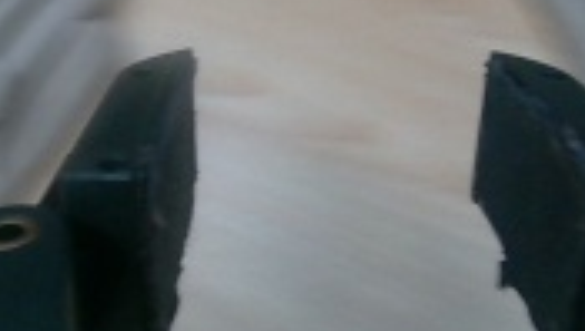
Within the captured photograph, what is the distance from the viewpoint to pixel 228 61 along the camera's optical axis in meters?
0.224

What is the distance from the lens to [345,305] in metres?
0.185

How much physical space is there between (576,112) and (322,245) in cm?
11.4

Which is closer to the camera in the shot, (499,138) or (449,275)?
(499,138)

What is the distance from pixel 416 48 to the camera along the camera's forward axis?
0.227 metres

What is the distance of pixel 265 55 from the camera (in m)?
0.225

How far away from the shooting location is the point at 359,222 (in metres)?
0.197

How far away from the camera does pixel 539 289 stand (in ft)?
0.288

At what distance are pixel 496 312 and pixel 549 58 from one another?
8.5cm

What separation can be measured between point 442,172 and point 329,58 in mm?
50

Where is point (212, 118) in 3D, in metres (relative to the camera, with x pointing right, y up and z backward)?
(-0.024, 0.014, -0.213)

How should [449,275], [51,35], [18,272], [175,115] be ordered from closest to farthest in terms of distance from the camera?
1. [18,272]
2. [175,115]
3. [449,275]
4. [51,35]

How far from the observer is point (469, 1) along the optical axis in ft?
0.776

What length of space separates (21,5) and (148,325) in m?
0.163

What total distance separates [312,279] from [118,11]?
0.363 ft

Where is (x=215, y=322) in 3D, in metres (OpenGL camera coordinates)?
(-0.019, -0.038, -0.183)

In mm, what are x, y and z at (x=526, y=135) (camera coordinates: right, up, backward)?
(28, 4, -89)

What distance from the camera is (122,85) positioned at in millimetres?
92

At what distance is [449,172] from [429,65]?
0.123 ft

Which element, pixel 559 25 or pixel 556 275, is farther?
pixel 559 25

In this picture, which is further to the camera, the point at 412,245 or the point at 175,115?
the point at 412,245

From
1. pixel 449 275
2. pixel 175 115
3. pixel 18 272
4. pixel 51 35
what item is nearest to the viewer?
pixel 18 272

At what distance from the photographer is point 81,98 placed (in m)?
0.210
